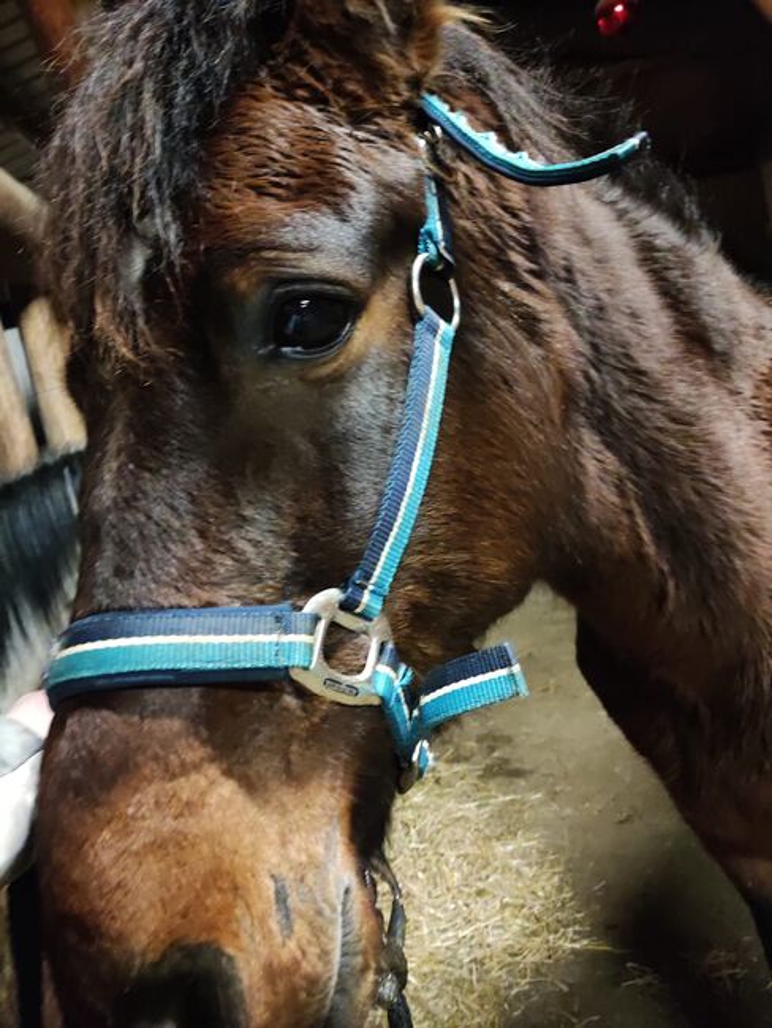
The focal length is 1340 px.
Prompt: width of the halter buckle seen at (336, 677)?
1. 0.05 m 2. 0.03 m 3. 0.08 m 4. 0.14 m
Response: 1

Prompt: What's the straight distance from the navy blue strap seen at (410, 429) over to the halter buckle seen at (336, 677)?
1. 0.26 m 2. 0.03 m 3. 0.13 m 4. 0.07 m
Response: 3

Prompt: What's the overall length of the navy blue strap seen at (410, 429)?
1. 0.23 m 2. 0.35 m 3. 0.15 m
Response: 1

